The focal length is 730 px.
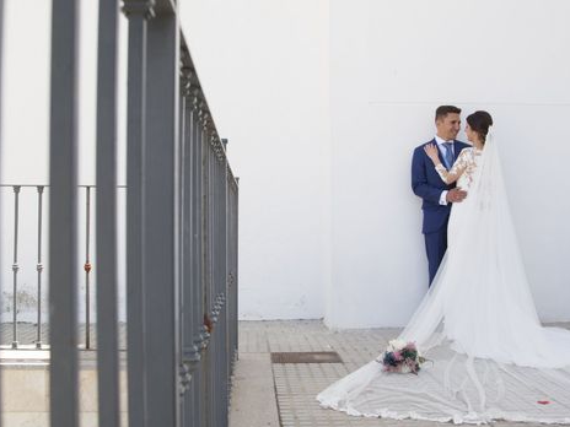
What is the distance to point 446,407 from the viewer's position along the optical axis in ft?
11.1

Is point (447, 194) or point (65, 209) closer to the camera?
point (65, 209)

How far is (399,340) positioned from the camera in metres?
4.14

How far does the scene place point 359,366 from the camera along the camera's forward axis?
4.50m

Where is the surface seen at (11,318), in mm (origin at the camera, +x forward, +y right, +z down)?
(6478, -2409, 925)

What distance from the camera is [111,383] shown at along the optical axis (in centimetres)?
82

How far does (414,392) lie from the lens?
3.65m

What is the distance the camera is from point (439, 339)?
4.80 metres

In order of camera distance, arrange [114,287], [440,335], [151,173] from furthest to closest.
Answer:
1. [440,335]
2. [151,173]
3. [114,287]

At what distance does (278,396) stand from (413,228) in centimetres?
268

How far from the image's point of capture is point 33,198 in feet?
21.3

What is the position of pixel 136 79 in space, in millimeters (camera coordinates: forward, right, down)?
(931, -190, -173)

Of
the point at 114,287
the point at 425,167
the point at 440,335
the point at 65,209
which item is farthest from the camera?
the point at 425,167

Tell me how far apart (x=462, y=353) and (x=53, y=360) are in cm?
420

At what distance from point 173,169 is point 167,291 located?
18cm

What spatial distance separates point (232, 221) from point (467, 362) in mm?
1598

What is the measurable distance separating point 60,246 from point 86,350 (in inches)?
156

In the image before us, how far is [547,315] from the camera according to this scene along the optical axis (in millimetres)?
6097

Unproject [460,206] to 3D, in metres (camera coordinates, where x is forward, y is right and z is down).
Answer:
(5.42, 1.31, -0.05)

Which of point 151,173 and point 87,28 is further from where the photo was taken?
point 87,28

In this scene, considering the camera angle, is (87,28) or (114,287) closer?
(114,287)

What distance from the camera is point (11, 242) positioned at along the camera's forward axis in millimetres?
6524

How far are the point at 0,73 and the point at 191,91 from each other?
111cm
